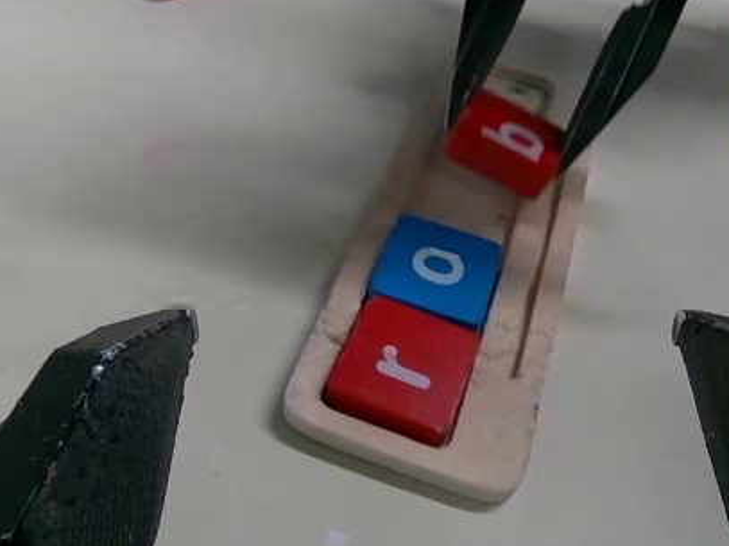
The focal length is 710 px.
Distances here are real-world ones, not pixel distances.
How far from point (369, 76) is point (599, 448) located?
15.7cm

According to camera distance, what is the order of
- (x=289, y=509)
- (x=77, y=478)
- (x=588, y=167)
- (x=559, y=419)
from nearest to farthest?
(x=77, y=478)
(x=289, y=509)
(x=559, y=419)
(x=588, y=167)

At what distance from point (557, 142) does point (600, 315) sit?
0.171 ft

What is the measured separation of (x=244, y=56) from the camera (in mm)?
265

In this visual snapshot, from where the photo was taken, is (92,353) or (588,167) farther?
(588,167)

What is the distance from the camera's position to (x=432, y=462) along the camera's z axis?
0.543ft

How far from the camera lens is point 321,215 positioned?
21.9cm

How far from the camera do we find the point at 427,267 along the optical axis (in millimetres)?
197

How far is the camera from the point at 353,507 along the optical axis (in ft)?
0.533

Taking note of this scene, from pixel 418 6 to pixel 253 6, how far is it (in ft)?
0.227

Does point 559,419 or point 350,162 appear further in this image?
point 350,162

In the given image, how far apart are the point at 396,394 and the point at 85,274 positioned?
92 mm

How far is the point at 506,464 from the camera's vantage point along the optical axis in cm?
16.8

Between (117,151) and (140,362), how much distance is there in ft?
0.523

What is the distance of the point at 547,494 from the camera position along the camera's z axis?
0.559ft

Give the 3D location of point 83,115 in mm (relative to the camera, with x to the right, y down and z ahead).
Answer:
(-92, -52, 233)

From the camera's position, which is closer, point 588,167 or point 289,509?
point 289,509

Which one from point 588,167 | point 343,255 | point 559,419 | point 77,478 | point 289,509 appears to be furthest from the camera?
point 588,167

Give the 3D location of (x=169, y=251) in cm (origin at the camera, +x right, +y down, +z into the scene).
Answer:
(-5.5, -0.6, 20.3)

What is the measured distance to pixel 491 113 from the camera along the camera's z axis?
20.5 cm

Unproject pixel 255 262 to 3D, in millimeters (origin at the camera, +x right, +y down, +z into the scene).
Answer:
(-31, -3, 204)

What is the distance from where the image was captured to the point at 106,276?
0.195m
